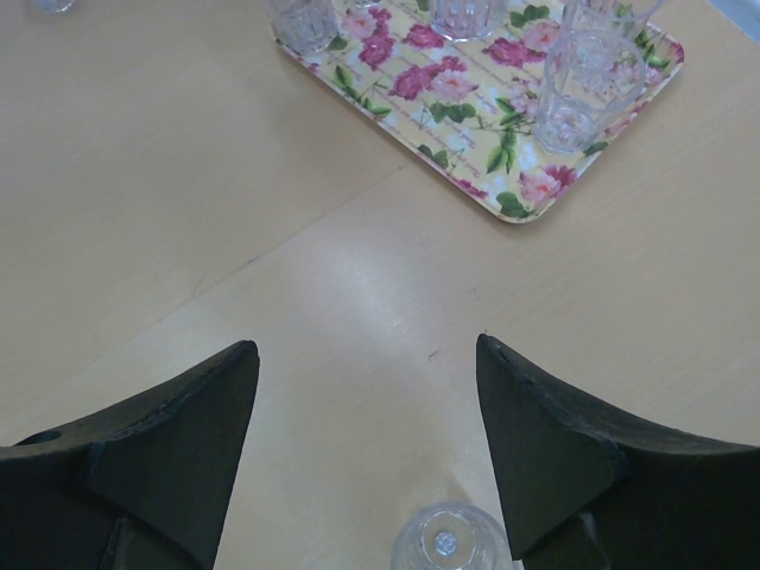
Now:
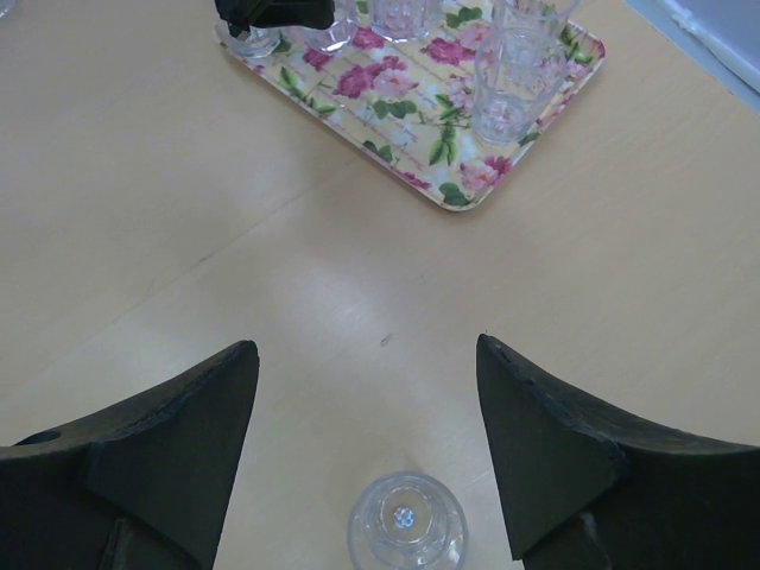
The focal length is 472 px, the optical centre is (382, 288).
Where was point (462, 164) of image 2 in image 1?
[522, 173]
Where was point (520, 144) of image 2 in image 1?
[586, 154]
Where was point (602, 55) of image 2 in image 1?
[681, 59]
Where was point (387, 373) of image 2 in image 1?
[434, 390]
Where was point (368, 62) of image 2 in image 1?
[426, 62]
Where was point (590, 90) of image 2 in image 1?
[665, 97]
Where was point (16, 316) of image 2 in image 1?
[67, 309]
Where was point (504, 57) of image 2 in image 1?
[573, 60]
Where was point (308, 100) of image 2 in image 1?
[362, 100]
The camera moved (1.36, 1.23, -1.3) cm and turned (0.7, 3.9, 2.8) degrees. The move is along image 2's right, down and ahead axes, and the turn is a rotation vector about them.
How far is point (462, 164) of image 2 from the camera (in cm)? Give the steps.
Same point in image 1: (522, 173)
Lens distortion: small
With the camera's turn undone = (522, 173) rotated by (-0.7, -3.9, -2.8) degrees = (482, 175)
Shift in x = 482 - 462 = 20 px
Pixels from centre = 482 - 382 = 100 px
Depth = (focal length · move right - pixels from centre · move ahead) / shift = (472 · 1.36 - 100 · (-1.3)) / 20 = (641.92 - (-130)) / 20 = 771.92 / 20 = 38.6 cm
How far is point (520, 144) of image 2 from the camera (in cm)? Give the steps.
Same point in image 1: (586, 154)
Lens distortion: small
With the camera's turn undone = (586, 154) rotated by (-0.7, -3.9, -2.8) degrees = (542, 155)
Shift in x = 542 - 520 = 22 px
Pixels from centre = 542 - 382 = 160 px
Depth = (focal length · move right - pixels from centre · move ahead) / shift = (472 · 1.36 - 160 · (-1.3)) / 22 = (641.92 - (-208)) / 22 = 849.92 / 22 = 38.6 cm
